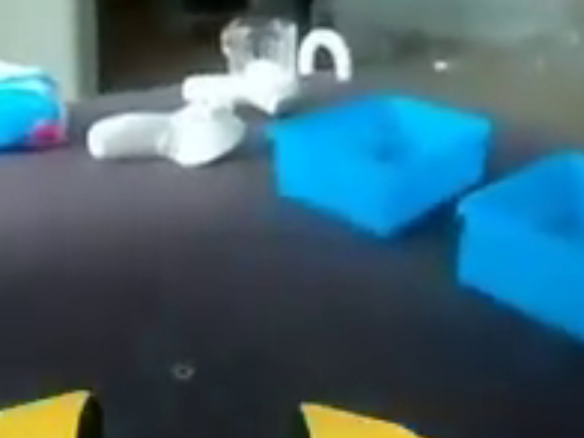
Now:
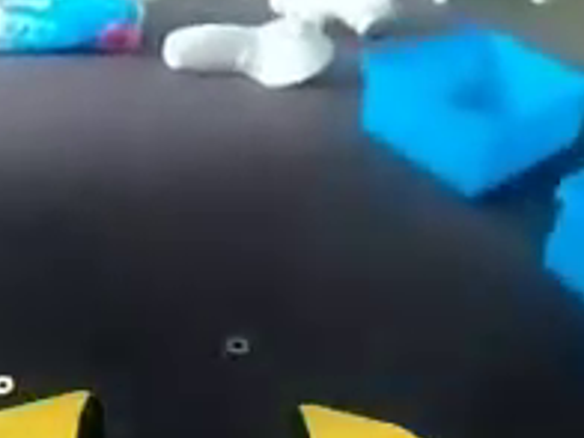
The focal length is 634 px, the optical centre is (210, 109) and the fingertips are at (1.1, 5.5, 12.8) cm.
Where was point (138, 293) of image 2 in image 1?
[91, 344]
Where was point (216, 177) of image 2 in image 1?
[147, 244]
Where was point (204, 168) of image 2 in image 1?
[136, 238]
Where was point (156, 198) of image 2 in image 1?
[95, 265]
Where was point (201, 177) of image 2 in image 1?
[134, 245]
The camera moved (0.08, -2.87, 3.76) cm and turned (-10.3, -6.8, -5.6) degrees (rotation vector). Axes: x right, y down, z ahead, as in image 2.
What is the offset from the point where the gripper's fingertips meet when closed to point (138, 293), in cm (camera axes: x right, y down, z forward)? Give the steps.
Match in image 1: (91, 344)
Lens distortion: too large to triangulate
Depth by eye ≈ 29.3 cm
Right of the camera ≈ -3.5 cm
Down from the camera ≈ 8.8 cm
From the fingertips = (right, down, depth) − fingertips = (-3.5, 8.8, 29.3) − (1.1, 5.5, 12.8) = (-4.6, 3.3, 16.5) cm
Between the fingers? no
